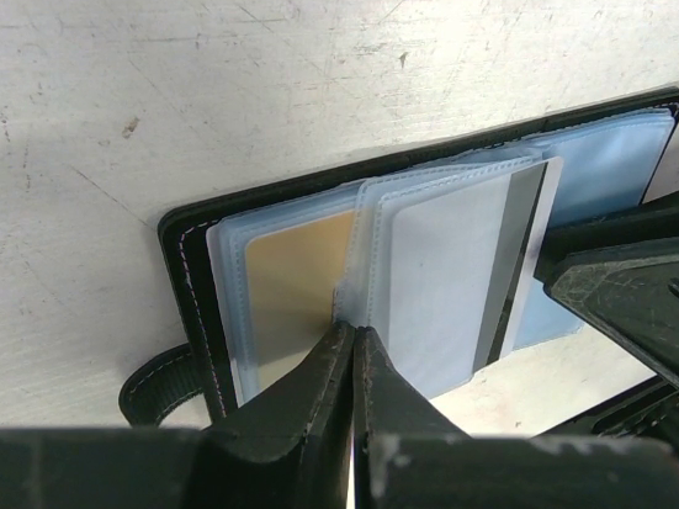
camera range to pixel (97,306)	12 cm.
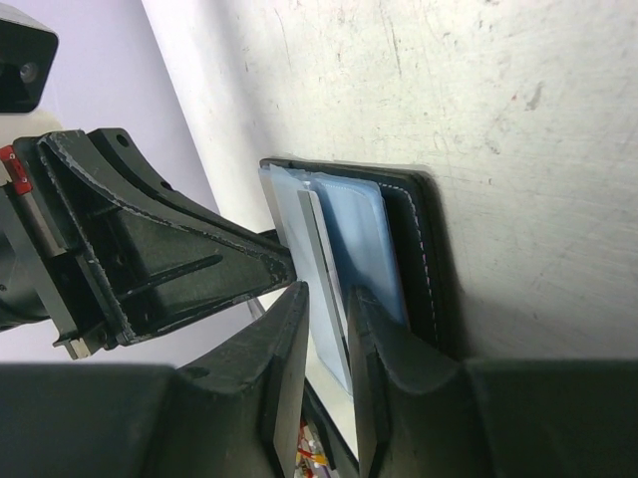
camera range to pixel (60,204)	19 cm.
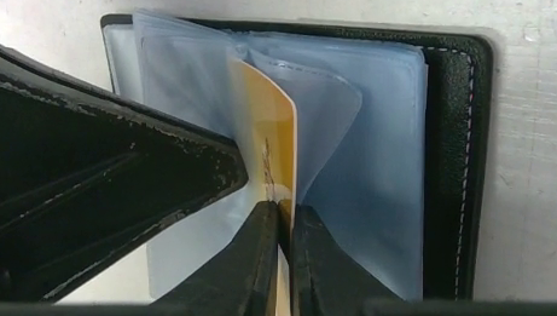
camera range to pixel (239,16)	16 cm.
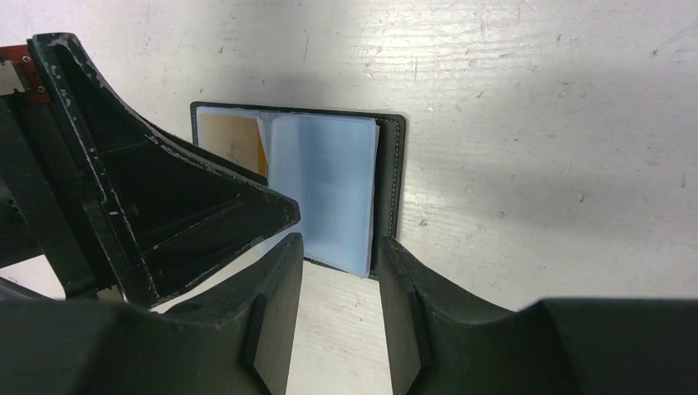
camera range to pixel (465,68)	18 cm.
